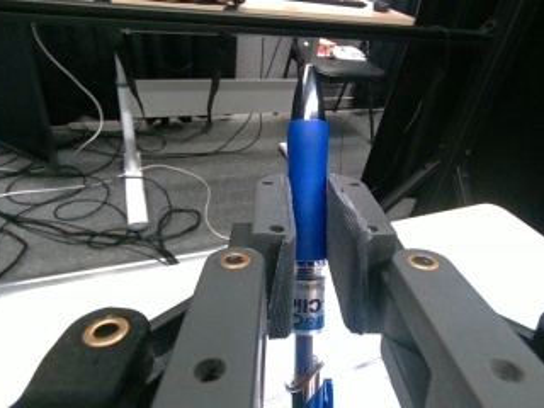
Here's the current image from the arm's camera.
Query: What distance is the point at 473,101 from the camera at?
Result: The camera sees the point at 473,101 at a depth of 3.7 ft.
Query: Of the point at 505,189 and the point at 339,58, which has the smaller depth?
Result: Looking at the point at 505,189 and the point at 339,58, the camera sits closer to the point at 505,189.
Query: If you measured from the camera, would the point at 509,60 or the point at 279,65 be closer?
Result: Comparing the point at 509,60 and the point at 279,65, the smaller distance from the camera belongs to the point at 509,60.
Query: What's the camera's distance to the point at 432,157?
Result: From where the picture was taken, the point at 432,157 is about 4.3 ft away.
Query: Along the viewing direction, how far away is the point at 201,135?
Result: Along the camera's viewing axis, the point at 201,135 is 6.3 ft out.
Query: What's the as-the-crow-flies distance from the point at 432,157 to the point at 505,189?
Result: A string stretched from the point at 432,157 to the point at 505,189 would measure 0.9 ft.
